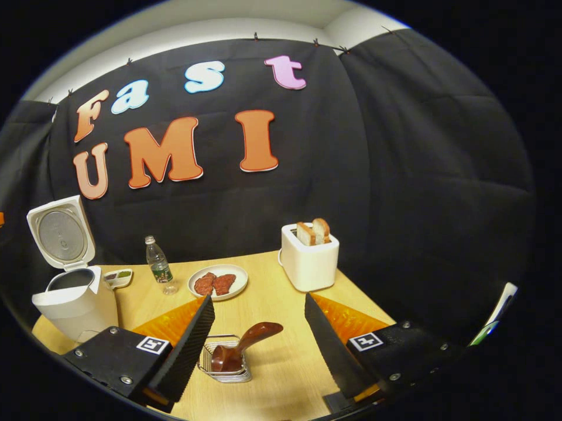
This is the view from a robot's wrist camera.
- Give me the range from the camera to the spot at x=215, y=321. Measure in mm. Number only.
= 363
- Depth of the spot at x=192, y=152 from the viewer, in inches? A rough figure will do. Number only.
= 26
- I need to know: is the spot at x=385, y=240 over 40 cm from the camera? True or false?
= True.
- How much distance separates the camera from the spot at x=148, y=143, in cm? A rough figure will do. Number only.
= 60
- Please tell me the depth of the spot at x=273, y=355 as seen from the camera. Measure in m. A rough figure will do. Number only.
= 0.26
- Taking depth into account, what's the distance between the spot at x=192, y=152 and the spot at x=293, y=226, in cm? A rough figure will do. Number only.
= 51
